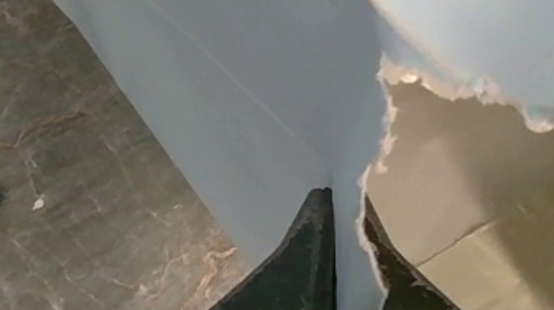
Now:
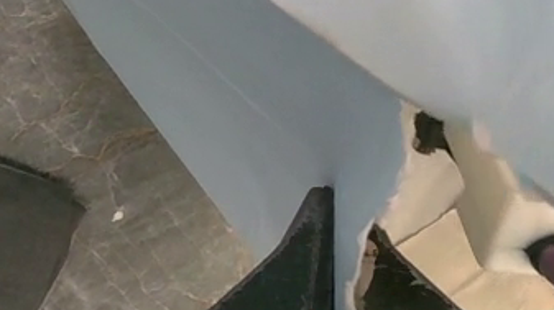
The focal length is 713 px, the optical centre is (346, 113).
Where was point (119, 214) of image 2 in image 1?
[39, 201]
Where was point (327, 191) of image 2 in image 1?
on the gripper
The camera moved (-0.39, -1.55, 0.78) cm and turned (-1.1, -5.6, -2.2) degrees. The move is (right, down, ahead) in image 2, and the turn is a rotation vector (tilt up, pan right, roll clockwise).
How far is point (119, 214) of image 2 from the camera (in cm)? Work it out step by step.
In image 1: (39, 201)
Lens distortion: small
With the camera's turn undone = (39, 201) rotated by (1.1, 5.6, 2.2) degrees = (116, 174)
Shift in y = 174 - 214 = -40 px
Pixels from centre = 174 - 113 = 61 px
Depth = (focal length * move down - pixels from centre * move ahead) / shift = (713 * (-1.55) - 61 * 0.78) / (-40) = (-1105.15 - 47.58) / (-40) = -1152.73 / (-40) = 28.8 cm
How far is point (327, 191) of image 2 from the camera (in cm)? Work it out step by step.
In image 1: it moves with the camera, so can't triangulate
Estimated depth ~ 13.8 cm
